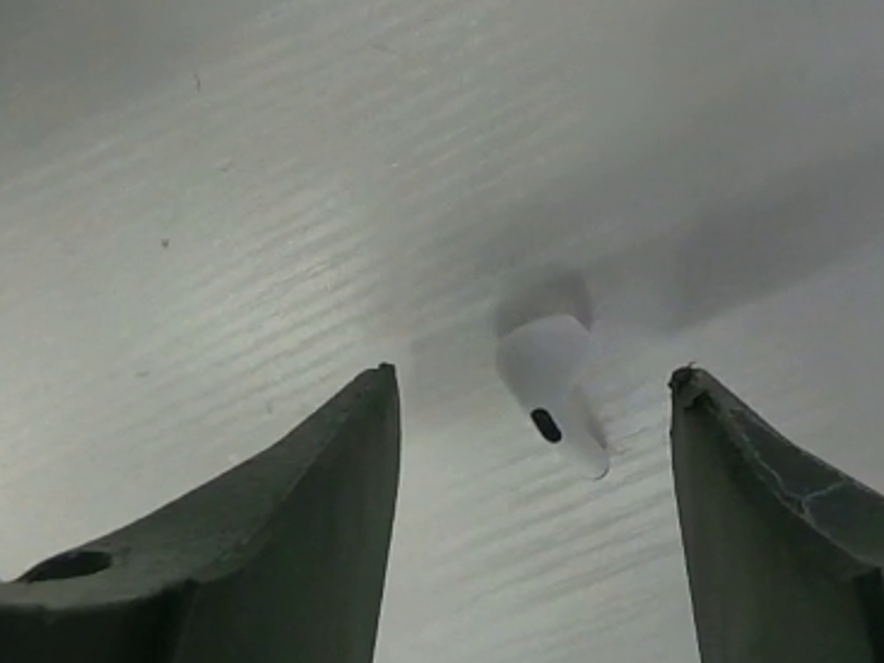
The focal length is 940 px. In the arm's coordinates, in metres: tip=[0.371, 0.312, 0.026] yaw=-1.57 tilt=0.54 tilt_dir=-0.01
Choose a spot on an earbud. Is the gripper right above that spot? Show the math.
Earbud: at (543, 355)
Where the gripper would land: (535, 351)
Gap right in the picture ≈ 0.001 m
Gap up in the picture ≈ 0.000 m
Picture right, in the arm's axes = (cos(yaw), sin(yaw)) = (cos(-1.57), sin(-1.57)) = (0.001, -1.000)
Picture up, in the arm's axes = (-sin(yaw), cos(yaw)) = (1.000, 0.001)
Move = gap right * picture right + gap up * picture up = 0.001 * (0.001, -1.000) + 0.000 * (1.000, 0.001) = (0.000, -0.001) m
Target = tip + move = (0.371, 0.312) + (0.000, -0.001) = (0.371, 0.311) m
Distance to move = sqrt(0.000^2 + (-0.001)^2) = 0.001 m
Lined up (within 0.02 m)? 0.001 < 0.02, so yes
